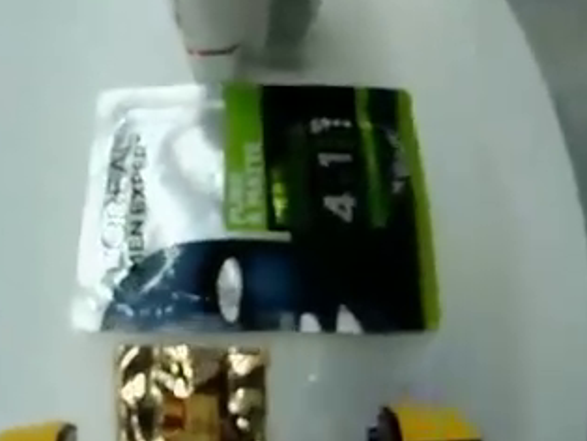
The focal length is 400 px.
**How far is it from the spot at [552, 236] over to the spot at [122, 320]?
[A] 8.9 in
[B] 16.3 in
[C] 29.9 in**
A

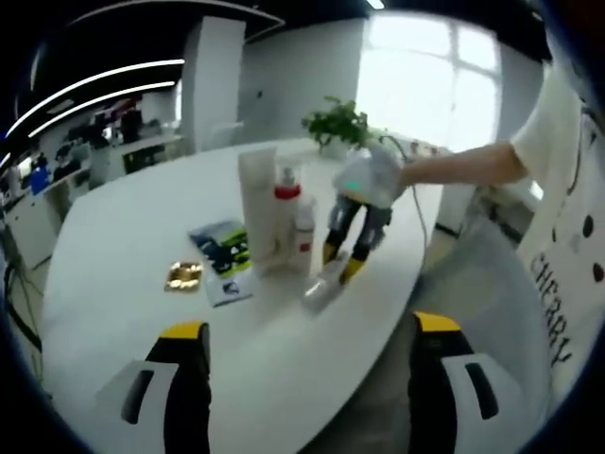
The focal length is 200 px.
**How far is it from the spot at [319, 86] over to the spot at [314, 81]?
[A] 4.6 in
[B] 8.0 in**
A

